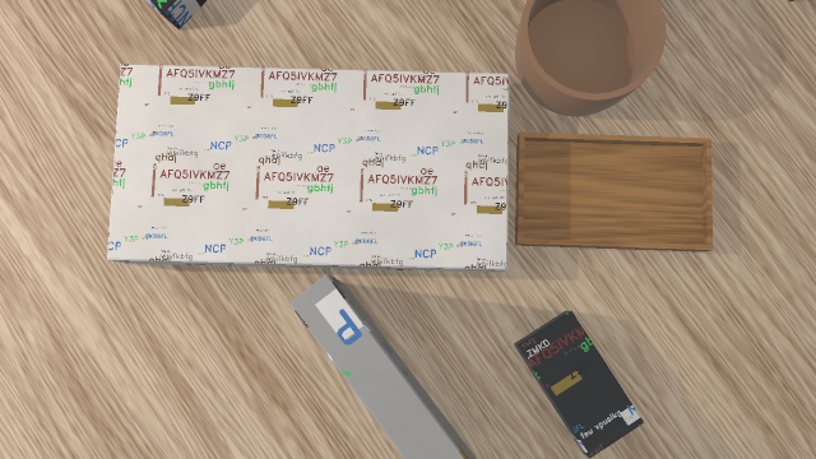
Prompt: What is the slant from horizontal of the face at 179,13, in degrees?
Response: 90

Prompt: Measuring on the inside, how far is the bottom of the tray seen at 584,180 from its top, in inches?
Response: 0.3

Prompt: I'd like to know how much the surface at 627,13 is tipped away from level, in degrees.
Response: 85

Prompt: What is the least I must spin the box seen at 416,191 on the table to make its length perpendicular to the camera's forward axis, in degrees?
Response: 1

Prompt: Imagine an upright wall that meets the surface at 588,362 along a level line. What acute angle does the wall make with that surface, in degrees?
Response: 90

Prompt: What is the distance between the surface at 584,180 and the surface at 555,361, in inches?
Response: 3.9

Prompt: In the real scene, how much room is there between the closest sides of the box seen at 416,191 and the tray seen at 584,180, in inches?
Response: 0.3

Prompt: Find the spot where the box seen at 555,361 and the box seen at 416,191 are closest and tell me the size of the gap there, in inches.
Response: 1.4

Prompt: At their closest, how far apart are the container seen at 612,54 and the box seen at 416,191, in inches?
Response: 0.3

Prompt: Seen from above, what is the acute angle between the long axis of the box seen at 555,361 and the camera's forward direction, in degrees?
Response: 33

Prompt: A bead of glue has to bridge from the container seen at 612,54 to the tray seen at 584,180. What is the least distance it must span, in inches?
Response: 0.4

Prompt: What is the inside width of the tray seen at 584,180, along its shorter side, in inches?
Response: 2.1

